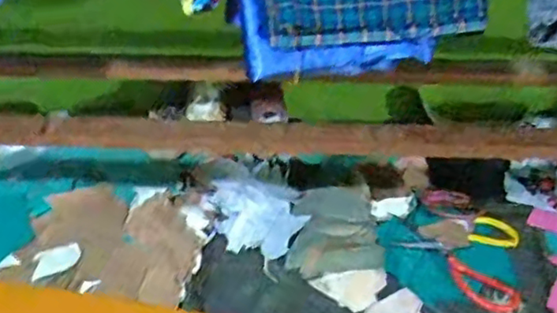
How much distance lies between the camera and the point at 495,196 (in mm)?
1046

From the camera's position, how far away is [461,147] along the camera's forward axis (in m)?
0.780

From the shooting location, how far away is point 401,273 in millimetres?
906

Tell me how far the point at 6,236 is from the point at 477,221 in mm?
743

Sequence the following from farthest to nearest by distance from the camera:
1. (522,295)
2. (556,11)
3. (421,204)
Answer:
1. (421,204)
2. (522,295)
3. (556,11)

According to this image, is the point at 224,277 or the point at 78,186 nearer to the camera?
the point at 224,277

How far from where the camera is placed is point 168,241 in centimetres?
94.9

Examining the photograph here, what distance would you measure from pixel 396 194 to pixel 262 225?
0.222 m

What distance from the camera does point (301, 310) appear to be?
89.4 centimetres

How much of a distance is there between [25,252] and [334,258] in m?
0.487

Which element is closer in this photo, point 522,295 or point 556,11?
point 556,11

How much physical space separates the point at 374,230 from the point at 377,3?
416mm

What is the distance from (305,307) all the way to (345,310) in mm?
57

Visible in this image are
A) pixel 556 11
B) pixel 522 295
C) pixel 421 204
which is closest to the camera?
pixel 556 11

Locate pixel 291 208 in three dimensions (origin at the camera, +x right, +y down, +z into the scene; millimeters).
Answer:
(20, 81, 979)

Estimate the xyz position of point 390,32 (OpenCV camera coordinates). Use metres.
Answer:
(0.109, -0.121, 0.621)

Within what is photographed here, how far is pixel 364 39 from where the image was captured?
24.65 inches

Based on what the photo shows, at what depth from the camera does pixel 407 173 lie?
1072 millimetres

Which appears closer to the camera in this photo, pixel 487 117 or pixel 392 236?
pixel 392 236

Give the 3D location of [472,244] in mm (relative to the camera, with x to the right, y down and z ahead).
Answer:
(287, 131, 933)

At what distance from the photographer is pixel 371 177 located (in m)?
1.082

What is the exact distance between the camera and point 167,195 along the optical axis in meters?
1.013
